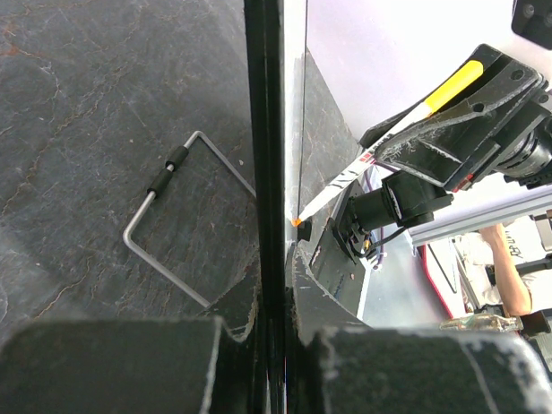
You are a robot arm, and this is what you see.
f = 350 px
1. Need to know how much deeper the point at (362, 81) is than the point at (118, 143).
511 millimetres
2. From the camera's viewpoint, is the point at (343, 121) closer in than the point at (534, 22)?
No
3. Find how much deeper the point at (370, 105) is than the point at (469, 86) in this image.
533 millimetres
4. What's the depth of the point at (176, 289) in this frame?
258 millimetres
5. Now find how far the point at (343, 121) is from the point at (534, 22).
537 millimetres
